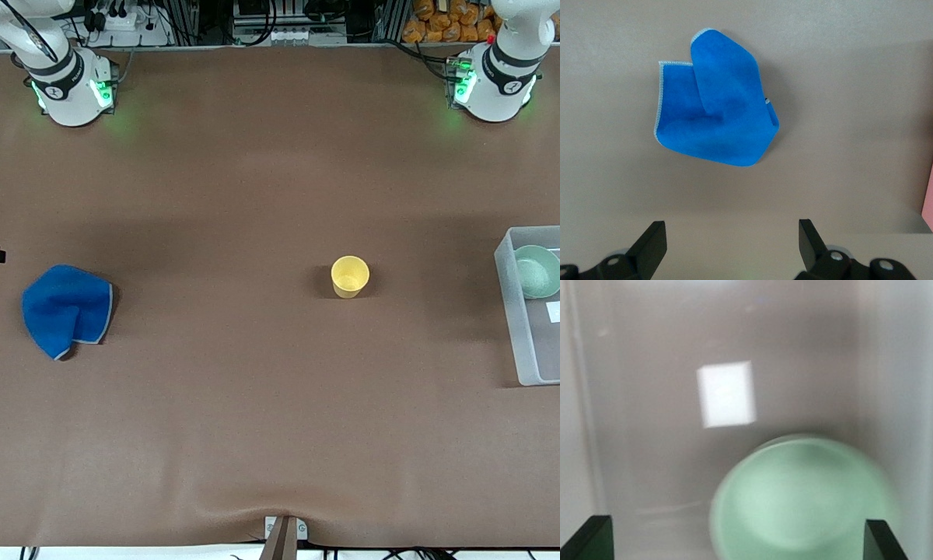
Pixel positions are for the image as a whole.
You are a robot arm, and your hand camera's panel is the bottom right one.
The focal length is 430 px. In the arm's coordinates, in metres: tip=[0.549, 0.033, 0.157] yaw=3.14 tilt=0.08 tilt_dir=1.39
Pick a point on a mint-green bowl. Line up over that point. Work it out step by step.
Mint-green bowl: at (802, 515)
Spot straight below the gripper: (755, 430)
Gap right in the image ≈ 0.034 m
Gap up in the image ≈ -0.069 m
Image right, in the arm's axes = (cos(yaw), sin(yaw)) = (cos(3.14), sin(3.14)) = (-1.000, 0.002)
Image up, in the arm's axes = (-sin(yaw), cos(yaw)) = (-0.002, -1.000)
Move = gap right × image right + gap up × image up = 0.034 × (-1.000, 0.002) + (-0.069) × (-0.002, -1.000) = (-0.034, 0.069) m
Target = tip + move = (0.549, 0.033) + (-0.034, 0.069) = (0.515, 0.102) m
Length of the move = √((-0.034)² + 0.069²) = 0.077 m
Lined up already (within 0.02 m)? 0.077 ≥ 0.02, so no
